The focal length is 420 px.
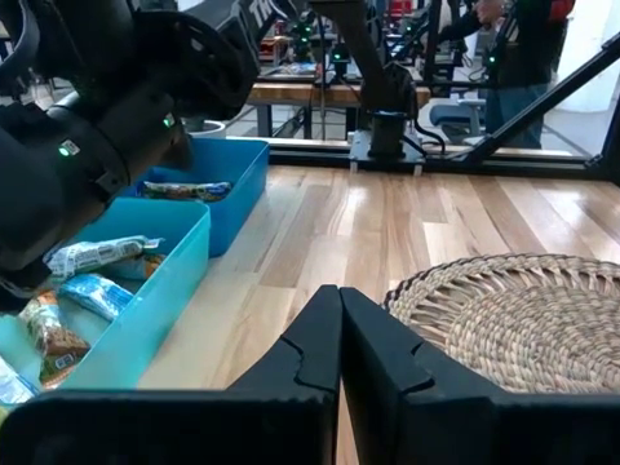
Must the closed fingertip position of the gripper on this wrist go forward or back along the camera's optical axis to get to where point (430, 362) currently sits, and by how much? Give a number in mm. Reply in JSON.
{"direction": "back", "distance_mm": 43}

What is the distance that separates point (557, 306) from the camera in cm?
36.5

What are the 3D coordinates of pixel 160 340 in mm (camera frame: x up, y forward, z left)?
(-85, 328, 118)

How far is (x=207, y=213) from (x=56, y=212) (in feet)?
0.842

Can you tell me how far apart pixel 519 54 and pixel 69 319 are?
2.151 m

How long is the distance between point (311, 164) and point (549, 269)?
44.7cm

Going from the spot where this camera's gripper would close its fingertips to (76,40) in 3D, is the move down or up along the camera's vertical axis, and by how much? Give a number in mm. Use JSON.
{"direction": "up", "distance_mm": 110}

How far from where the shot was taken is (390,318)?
0.277ft

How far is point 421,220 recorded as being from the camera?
54.7 centimetres

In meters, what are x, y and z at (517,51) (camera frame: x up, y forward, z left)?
(0.832, 1.916, -0.949)

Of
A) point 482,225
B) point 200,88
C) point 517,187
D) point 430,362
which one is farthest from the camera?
point 517,187

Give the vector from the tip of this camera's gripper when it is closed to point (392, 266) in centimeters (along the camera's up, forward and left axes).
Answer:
(-1.6, 33.3, -7.7)

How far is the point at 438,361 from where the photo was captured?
0.218 feet

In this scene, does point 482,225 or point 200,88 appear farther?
point 482,225

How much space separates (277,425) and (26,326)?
0.373 metres

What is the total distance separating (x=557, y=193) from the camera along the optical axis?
2.110ft

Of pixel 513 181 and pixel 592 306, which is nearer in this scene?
pixel 592 306

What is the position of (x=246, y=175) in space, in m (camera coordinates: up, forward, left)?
(0.071, 0.519, 0.079)

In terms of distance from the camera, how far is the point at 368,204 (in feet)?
1.961

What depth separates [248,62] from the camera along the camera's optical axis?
27.4 cm

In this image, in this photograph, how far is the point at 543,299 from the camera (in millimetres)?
377

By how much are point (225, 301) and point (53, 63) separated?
239mm

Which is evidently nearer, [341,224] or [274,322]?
[274,322]

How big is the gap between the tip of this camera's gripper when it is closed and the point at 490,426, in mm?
72

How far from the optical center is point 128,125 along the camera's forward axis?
0.219 metres

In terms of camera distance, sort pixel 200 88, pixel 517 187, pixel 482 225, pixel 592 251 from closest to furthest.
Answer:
pixel 200 88 < pixel 592 251 < pixel 482 225 < pixel 517 187

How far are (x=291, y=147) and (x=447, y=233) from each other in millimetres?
399
